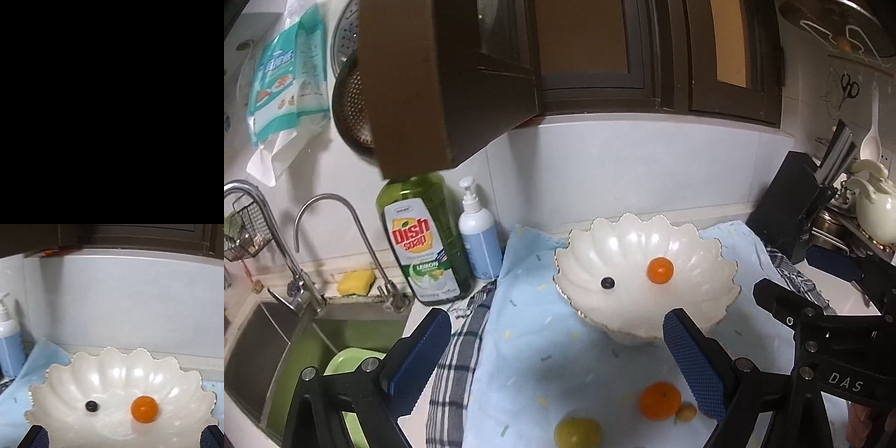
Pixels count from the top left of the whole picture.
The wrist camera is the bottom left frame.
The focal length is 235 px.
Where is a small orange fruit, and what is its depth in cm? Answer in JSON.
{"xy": [144, 409], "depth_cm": 36.5}
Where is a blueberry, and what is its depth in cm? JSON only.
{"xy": [91, 405], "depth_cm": 39.2}
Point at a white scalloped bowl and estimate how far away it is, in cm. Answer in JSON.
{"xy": [121, 405], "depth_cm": 41.3}
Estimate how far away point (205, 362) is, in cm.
46.7
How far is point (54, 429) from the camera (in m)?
0.34
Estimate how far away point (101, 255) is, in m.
0.39
